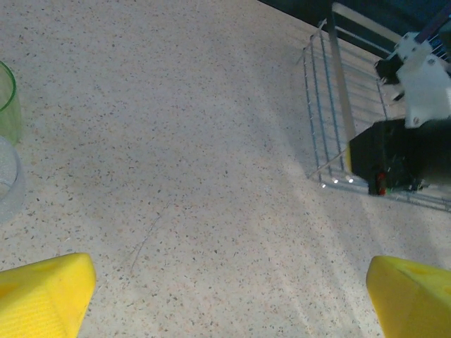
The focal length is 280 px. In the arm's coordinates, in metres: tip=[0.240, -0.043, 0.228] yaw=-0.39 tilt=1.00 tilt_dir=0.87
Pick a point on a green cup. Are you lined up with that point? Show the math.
Green cup: pixel (10, 105)
Spot straight below the gripper: (134, 290)
Offset right in the picture ≈ -0.128 m
Offset up in the picture ≈ 0.131 m
Picture right, in the arm's axes = (cos(yaw), sin(yaw)) = (cos(-0.39), sin(-0.39)) = (0.925, -0.380)
Picture up, in the arm's axes = (-sin(yaw), cos(yaw)) = (0.380, 0.925)
Move = offset right · picture right + offset up · picture up = -0.128 · (0.925, -0.380) + 0.131 · (0.380, 0.925) = (-0.069, 0.170) m
New position = tip + move = (0.240, -0.043) + (-0.069, 0.170) = (0.171, 0.127) m
Distance to move = √((-0.069)² + 0.170²) = 0.183 m
Lined up (within 0.02 m)? 0.183 ≥ 0.02, so no
